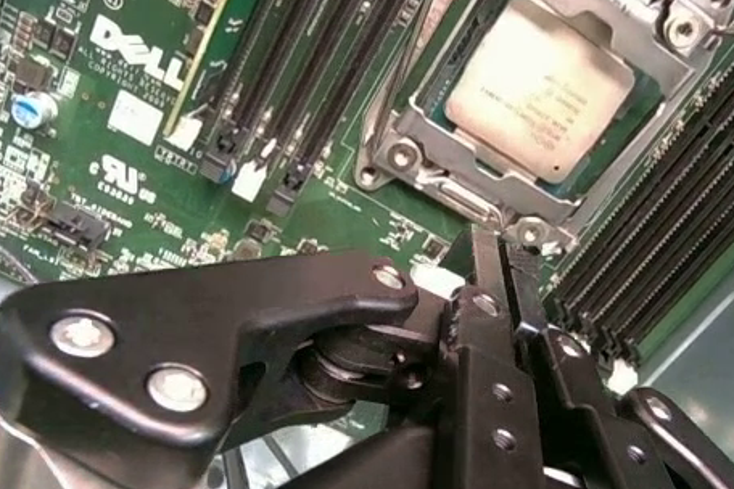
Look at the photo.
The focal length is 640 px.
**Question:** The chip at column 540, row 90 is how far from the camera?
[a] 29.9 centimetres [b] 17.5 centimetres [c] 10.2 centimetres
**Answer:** [b] 17.5 centimetres

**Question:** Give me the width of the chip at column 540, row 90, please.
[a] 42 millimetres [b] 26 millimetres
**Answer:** [a] 42 millimetres

